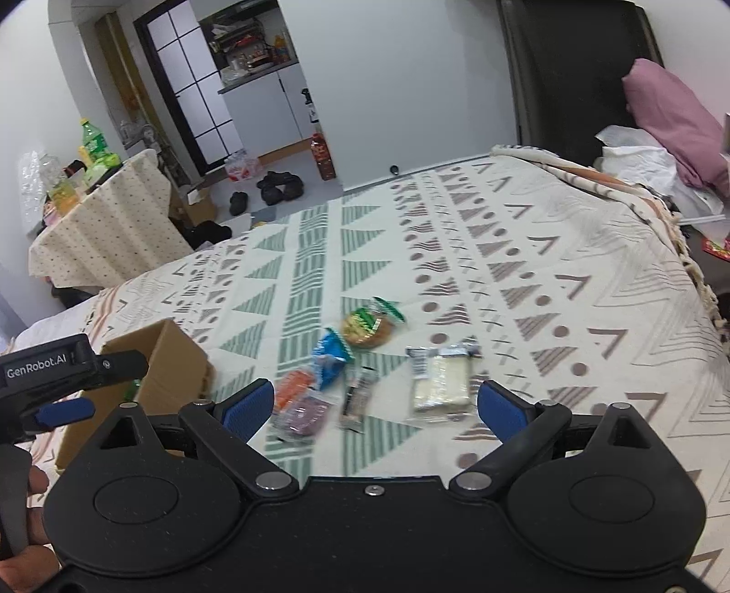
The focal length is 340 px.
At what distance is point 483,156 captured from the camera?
4.977ft

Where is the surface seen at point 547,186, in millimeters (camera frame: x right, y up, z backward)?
(260, 170, -444)

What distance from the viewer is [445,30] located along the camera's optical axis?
109.1cm

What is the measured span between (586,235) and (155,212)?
108.2 centimetres

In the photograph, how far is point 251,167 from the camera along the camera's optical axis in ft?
7.649

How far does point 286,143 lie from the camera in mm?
2463

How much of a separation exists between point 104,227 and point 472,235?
0.957 metres

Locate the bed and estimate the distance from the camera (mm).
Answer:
(548, 274), 353 mm

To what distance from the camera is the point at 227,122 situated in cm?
267.4

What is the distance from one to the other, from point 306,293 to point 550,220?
13.77 inches

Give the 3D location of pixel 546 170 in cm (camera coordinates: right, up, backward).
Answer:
(29.7, 22.3, -50.6)

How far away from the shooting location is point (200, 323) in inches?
19.37

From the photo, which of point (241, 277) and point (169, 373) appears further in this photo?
point (241, 277)

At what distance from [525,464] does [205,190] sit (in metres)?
2.373

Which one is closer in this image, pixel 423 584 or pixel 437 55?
pixel 423 584

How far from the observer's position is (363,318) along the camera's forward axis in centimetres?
36.6

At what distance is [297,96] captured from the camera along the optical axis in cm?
221.2

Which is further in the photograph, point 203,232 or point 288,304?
point 203,232
